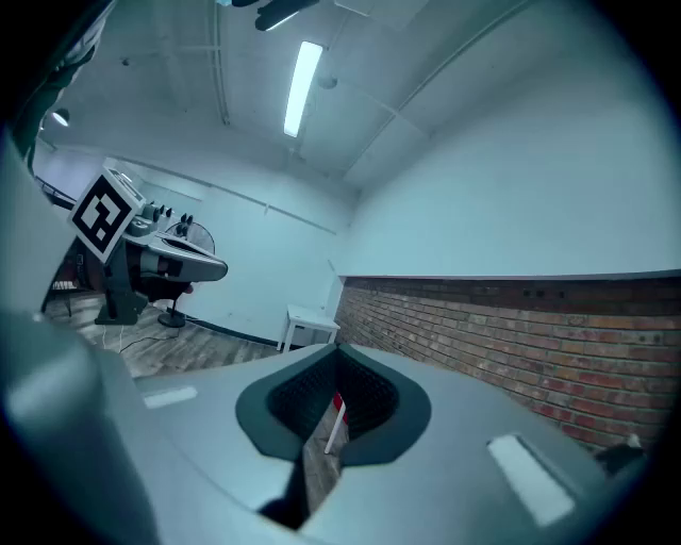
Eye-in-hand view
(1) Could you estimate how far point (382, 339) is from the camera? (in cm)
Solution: The depth is 142.7 centimeters.
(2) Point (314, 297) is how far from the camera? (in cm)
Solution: Approximately 256.3 centimeters.
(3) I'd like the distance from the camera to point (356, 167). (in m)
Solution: It's 2.320 meters away.
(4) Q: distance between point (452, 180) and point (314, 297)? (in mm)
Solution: Around 2337 millimeters, point to point.
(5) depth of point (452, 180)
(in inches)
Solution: Its depth is about 40.1 inches.
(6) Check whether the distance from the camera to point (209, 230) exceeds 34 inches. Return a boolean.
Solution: True
